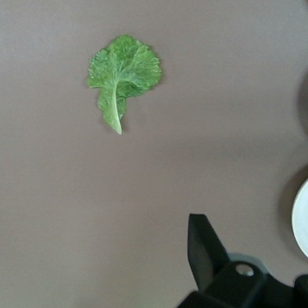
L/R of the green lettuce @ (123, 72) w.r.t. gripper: right
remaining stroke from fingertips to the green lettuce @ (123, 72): 43.6 centimeters
